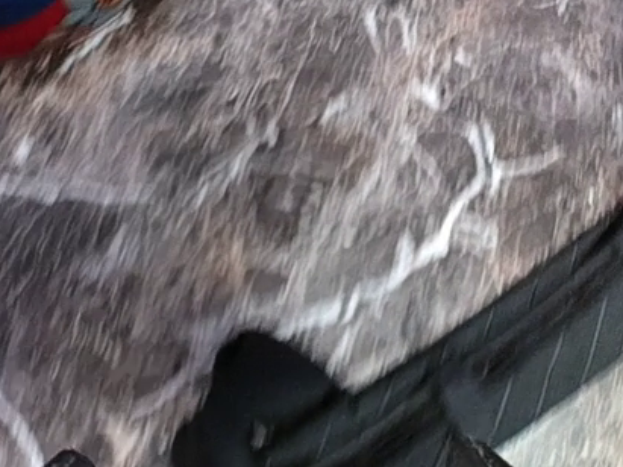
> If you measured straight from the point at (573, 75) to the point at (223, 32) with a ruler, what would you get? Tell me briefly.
~19 cm
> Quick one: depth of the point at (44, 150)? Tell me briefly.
20 cm, roughly.
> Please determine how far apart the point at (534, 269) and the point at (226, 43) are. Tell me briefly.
Best guess: 17 cm.
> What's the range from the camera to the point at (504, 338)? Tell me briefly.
Roughly 22 cm.
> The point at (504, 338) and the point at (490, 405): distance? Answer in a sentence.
I get 3 cm.
